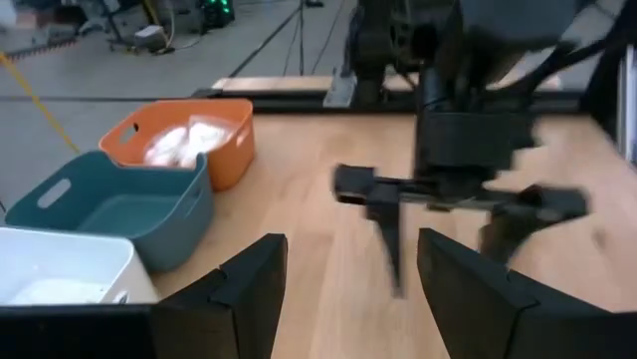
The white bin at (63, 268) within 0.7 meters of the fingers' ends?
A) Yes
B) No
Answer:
A)
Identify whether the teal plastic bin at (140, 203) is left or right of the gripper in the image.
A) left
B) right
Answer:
A)
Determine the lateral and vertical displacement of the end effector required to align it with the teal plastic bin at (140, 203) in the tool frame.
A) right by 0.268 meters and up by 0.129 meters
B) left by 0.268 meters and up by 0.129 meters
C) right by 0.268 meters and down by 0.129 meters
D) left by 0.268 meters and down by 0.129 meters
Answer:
D)
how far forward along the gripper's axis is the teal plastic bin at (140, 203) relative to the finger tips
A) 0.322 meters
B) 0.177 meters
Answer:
A)
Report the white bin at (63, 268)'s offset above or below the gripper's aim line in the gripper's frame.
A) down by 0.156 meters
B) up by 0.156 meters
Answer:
A)
